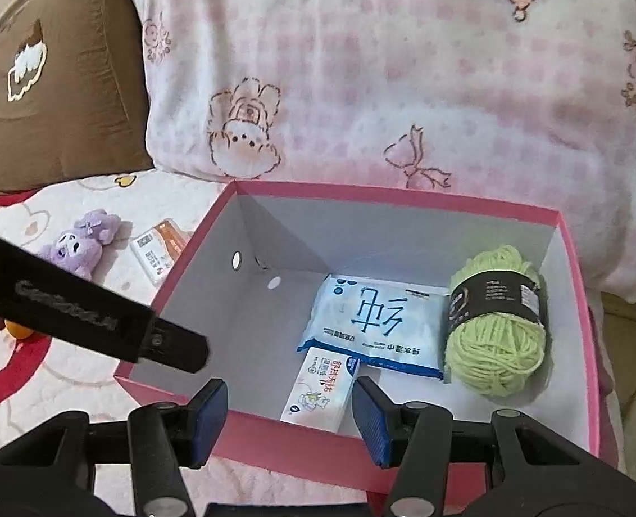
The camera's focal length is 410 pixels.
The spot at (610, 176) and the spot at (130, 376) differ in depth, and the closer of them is the spot at (130, 376).
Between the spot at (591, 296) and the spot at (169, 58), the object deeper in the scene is the spot at (169, 58).
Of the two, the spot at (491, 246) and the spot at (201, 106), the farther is the spot at (201, 106).
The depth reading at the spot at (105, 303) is 113 millimetres.
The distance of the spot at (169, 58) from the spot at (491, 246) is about 433 millimetres.
